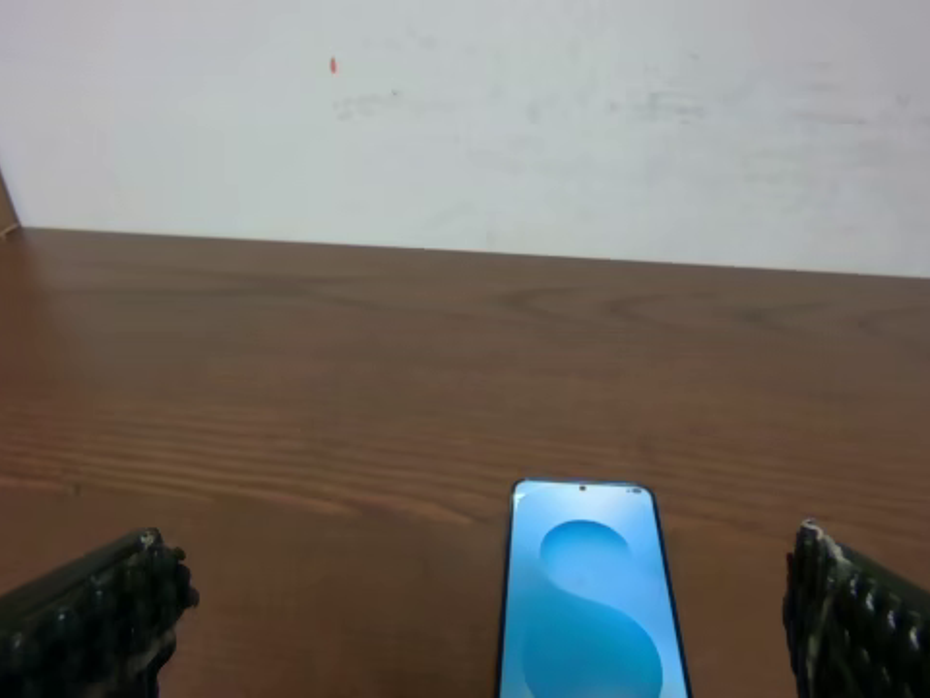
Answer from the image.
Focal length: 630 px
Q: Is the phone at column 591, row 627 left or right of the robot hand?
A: That's right.
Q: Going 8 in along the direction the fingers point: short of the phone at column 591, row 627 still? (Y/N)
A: N.
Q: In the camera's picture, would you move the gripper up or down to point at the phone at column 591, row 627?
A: Move the hand down.
